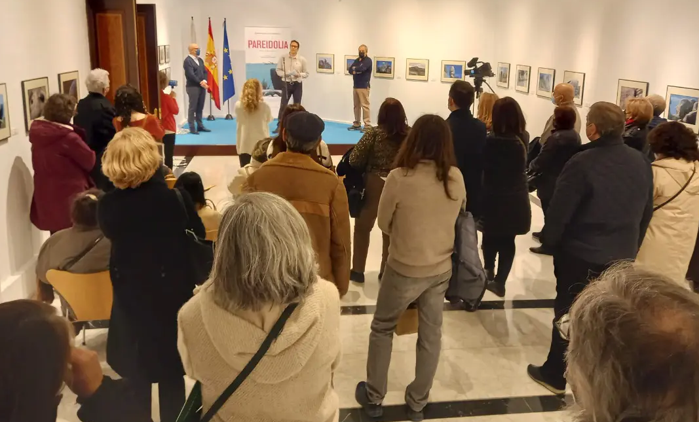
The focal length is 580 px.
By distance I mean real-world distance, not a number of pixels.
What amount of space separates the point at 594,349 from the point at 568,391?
237cm

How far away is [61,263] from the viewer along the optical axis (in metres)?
3.47

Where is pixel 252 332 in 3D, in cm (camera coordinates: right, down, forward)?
(-26, 33, 156)

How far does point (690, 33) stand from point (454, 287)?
185 inches

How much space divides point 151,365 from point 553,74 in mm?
8524

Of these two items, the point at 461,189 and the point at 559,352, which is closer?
the point at 461,189

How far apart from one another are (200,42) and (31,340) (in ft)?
48.4

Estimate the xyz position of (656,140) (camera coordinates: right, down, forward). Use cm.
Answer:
(198, -45, 373)

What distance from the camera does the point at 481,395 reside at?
3.70 meters

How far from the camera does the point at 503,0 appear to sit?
37.6 feet

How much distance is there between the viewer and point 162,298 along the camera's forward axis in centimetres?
267

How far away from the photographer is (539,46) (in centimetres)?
1000

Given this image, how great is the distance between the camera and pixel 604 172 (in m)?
3.12

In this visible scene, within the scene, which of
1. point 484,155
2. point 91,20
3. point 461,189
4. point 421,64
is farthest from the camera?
point 421,64

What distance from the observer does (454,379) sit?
12.8ft

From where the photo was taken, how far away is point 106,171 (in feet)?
8.41

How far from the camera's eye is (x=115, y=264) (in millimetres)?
2640

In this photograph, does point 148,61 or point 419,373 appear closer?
point 419,373

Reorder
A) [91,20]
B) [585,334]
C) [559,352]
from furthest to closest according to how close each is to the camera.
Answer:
[91,20], [559,352], [585,334]

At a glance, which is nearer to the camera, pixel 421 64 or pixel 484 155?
pixel 484 155

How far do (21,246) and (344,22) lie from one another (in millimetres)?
10881

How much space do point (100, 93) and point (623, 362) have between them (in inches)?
217

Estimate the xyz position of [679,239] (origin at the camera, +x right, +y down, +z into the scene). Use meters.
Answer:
(2.22, 0.19, 3.87)
